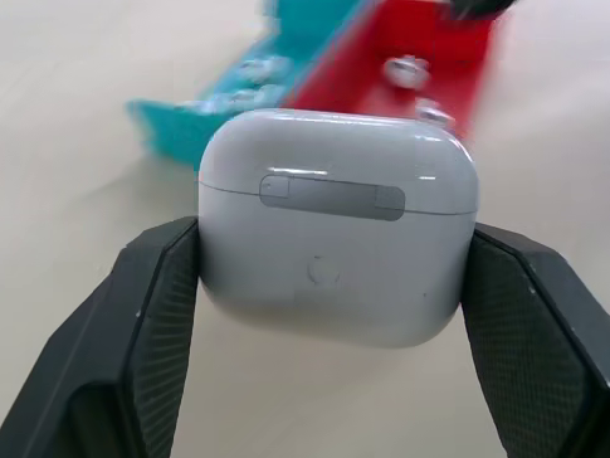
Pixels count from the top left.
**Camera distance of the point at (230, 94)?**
34.4 cm

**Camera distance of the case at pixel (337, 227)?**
8.9 cm

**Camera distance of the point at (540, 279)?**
7.3 cm

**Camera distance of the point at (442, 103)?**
32.2 cm

